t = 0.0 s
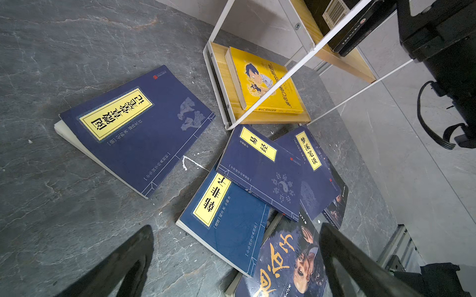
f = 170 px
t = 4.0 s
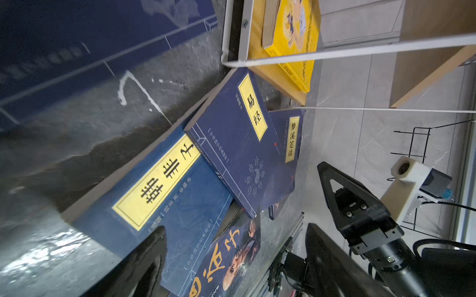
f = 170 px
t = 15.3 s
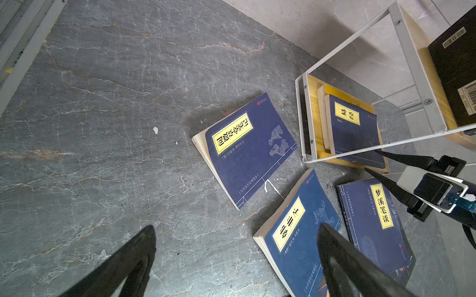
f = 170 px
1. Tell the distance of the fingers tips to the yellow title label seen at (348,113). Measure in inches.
15.9
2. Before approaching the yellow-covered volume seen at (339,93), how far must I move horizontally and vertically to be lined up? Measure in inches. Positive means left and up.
[-10.1, +0.1]
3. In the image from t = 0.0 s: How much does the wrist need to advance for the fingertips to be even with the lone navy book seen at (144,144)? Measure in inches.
6.0
